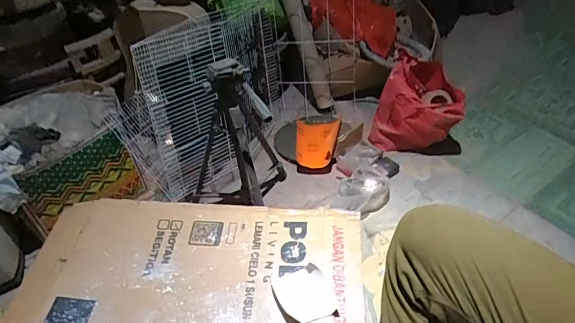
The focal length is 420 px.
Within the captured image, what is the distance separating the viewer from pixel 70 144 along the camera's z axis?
44.23 inches

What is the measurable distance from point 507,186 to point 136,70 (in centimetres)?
114.2

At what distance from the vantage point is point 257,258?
676 mm

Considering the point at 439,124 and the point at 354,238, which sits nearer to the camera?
the point at 354,238

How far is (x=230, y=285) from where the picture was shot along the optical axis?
0.644 meters

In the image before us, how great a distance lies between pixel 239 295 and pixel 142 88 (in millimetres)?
668

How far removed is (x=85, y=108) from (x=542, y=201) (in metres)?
1.386

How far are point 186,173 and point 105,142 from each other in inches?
9.59

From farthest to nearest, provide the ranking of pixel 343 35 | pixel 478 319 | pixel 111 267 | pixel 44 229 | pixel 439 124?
pixel 343 35
pixel 439 124
pixel 44 229
pixel 111 267
pixel 478 319

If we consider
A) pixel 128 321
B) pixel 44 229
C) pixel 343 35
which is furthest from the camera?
pixel 343 35

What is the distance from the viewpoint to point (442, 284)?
50.8 cm

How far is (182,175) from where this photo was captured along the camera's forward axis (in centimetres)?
125.3

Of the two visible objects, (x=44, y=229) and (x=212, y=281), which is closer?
(x=212, y=281)

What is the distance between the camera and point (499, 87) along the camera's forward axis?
5.549 feet

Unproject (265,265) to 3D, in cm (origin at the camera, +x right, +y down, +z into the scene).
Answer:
(-3.5, 16.6, 66.6)

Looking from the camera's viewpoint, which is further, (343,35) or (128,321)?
(343,35)

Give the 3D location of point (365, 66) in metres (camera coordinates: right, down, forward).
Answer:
(0.292, -0.357, 1.561)

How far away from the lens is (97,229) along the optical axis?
70.9 cm

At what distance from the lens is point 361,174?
1280 millimetres

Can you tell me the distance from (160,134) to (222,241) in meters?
0.583

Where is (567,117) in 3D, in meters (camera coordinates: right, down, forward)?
(1.048, -0.165, 1.561)

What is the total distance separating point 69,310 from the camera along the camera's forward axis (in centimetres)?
61.3

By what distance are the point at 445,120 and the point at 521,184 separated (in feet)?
1.025
